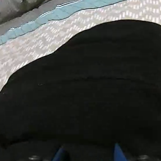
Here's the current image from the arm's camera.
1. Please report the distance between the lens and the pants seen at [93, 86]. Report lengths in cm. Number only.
15.9
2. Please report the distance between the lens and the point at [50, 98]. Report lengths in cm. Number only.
16.6
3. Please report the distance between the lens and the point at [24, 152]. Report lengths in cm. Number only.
14.2
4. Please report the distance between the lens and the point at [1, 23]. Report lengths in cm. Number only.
83.9
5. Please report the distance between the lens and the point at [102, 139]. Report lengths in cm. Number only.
13.4
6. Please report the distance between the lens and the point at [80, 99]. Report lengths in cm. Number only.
15.6
